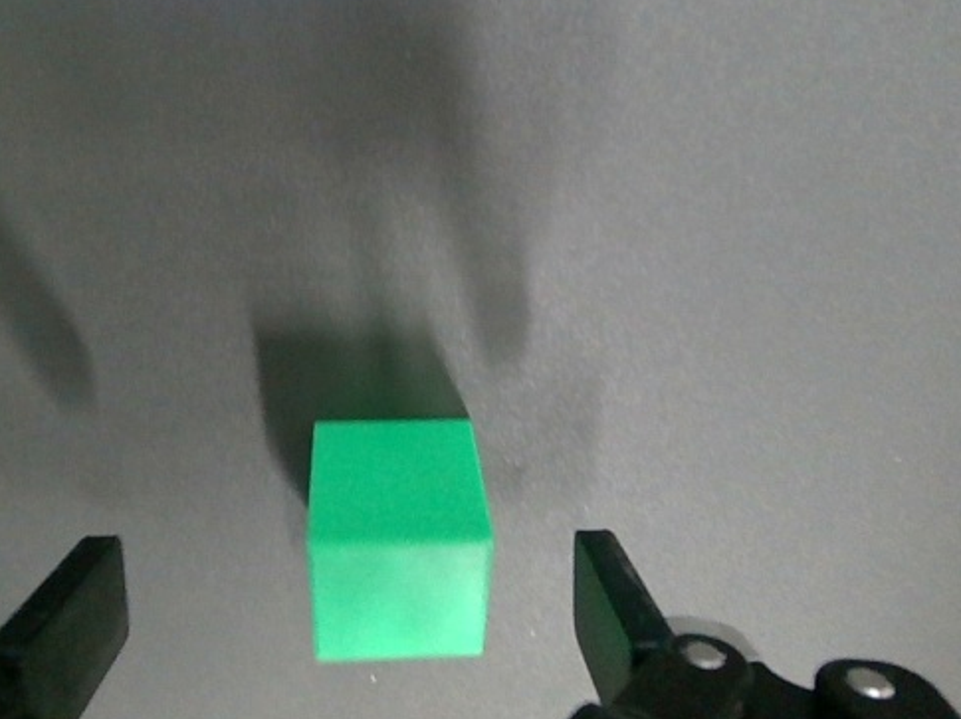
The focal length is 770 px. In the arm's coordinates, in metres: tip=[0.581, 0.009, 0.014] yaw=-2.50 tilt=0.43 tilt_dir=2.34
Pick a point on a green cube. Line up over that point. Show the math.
Green cube: pixel (401, 543)
Where the gripper would land: (352, 583)
Error right in the picture ≈ 0.009 m
Error up in the picture ≈ 0.024 m
Picture right, in the arm's axes = (cos(yaw), sin(yaw)) = (cos(-2.50), sin(-2.50)) = (-0.801, -0.598)
Picture up, in the arm's axes = (-sin(yaw), cos(yaw)) = (0.598, -0.801)
Move = error right × picture right + error up × picture up = 0.009 × (-0.801, -0.598) + 0.024 × (0.598, -0.801) = (0.007, -0.025) m
Target = tip + move = (0.581, 0.009) + (0.007, -0.025) = (0.588, -0.016) m
Length of the move = √(0.007² + (-0.025)²) = 0.026 m
Lined up before the move (within 0.02 m)? 0.026 ≥ 0.02, so no
